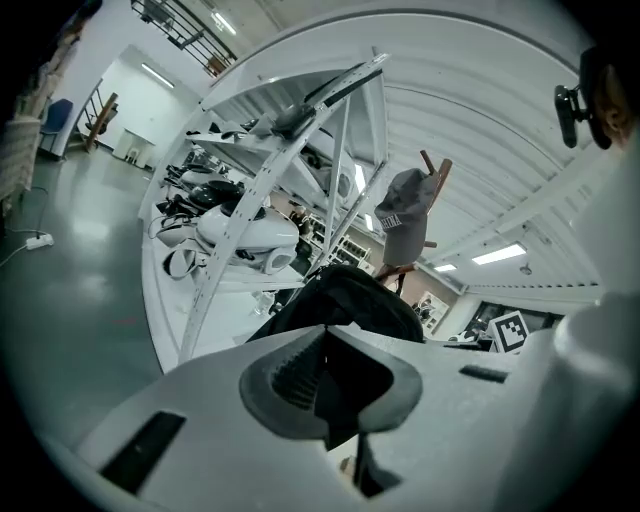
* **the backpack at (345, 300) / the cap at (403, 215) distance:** 23.6 centimetres
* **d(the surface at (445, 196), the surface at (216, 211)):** 274.5 centimetres
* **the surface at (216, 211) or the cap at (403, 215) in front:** the cap at (403, 215)
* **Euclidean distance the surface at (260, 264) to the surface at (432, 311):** 514.2 centimetres
